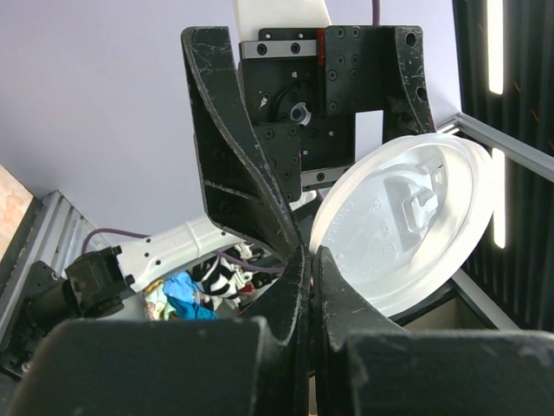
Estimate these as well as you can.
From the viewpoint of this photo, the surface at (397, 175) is 16.6 cm away.
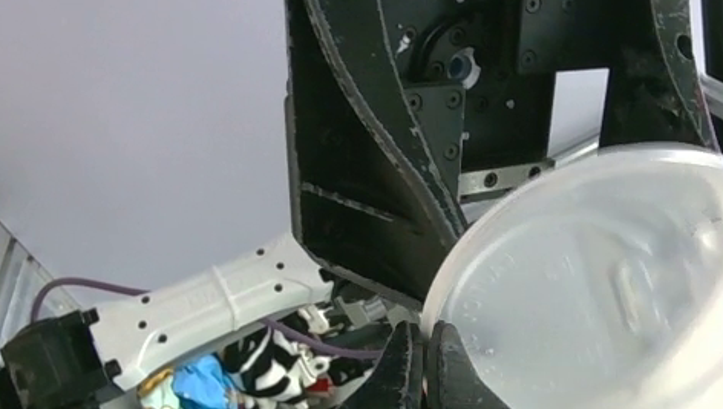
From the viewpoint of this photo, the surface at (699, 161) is 15.1 cm away.
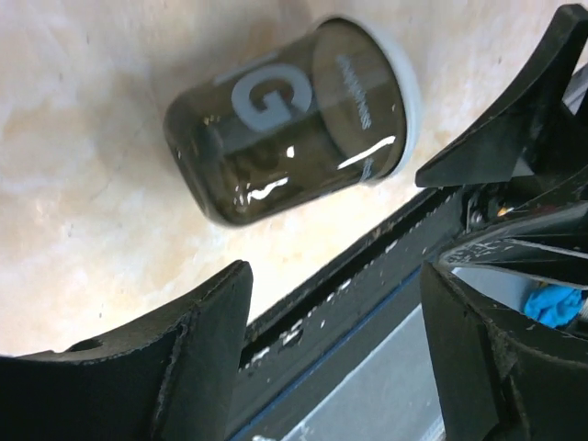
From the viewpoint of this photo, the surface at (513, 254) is 19.1 cm away.
